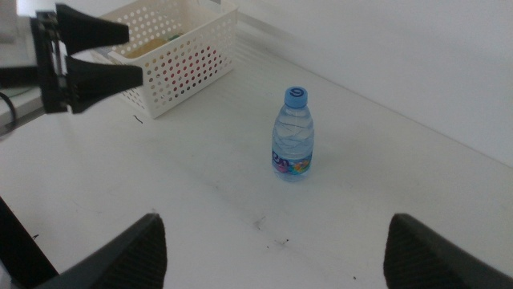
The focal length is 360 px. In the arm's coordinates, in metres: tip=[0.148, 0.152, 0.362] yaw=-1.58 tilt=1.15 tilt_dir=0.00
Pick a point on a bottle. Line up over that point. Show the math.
Bottle: at (292, 131)
Going straight down, the gripper lands: below the picture
Offset right in the picture ~ 0.042 m
Offset up in the picture ~ 0.322 m
Picture right, in the arm's axes = (cos(yaw), sin(yaw)) = (cos(-1.58), sin(-1.58)) = (-0.009, -1.000)
Picture up, in the arm's axes = (-sin(yaw), cos(yaw)) = (1.000, -0.009)
Move = offset right * picture right + offset up * picture up = 0.042 * (-0.009, -1.000) + 0.322 * (1.000, -0.009) = (0.322, -0.045) m
Goal = tip + move = (0.148, 0.152) + (0.322, -0.045) = (0.470, 0.107) m
Distance to move = sqrt(0.322**2 + (-0.045)**2) = 0.325 m
Lined up to begin with (within 0.02 m)? 0.325 >= 0.02, so no
